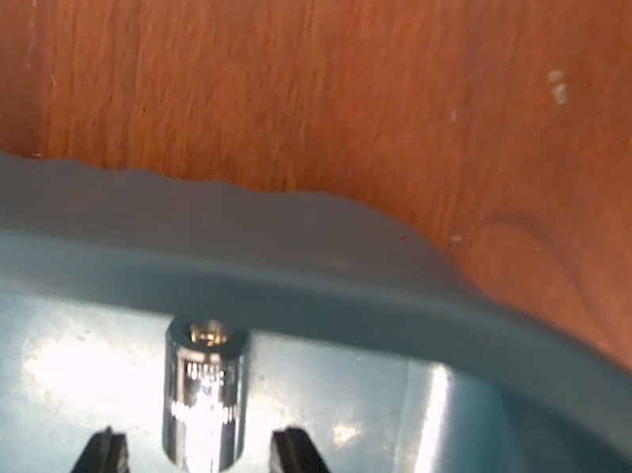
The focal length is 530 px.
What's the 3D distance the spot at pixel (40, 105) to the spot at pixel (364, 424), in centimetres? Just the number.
9.6
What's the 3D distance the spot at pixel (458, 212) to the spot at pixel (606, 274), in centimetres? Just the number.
3.1
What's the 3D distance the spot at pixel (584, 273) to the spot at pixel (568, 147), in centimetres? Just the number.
2.5
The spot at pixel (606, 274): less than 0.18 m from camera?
yep
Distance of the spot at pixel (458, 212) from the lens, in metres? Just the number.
0.114
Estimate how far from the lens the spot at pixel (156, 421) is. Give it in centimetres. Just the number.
12.7
